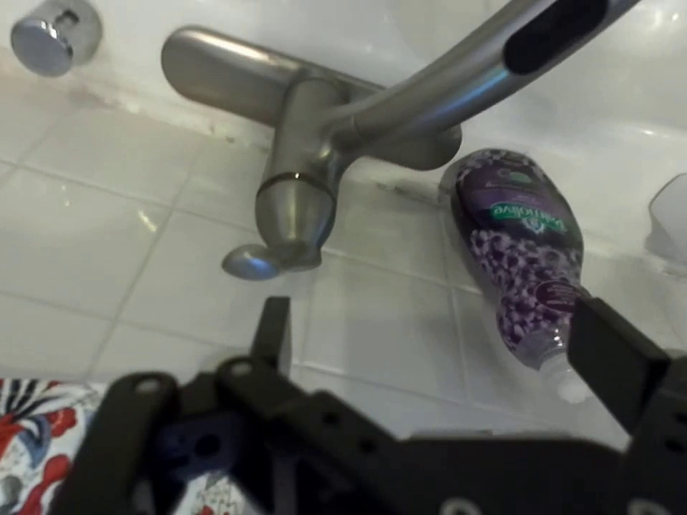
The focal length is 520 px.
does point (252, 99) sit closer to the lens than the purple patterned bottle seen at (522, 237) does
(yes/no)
No.
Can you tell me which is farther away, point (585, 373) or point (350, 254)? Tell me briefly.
Point (350, 254) sits farther back.
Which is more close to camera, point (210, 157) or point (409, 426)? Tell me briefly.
Point (409, 426) is the nearer one.
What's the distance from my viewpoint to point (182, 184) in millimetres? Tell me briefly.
About 409 mm from the camera.
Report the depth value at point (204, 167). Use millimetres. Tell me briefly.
Close to 433 mm.
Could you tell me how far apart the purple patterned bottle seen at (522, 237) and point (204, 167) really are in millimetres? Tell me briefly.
Best guess: 256 mm.
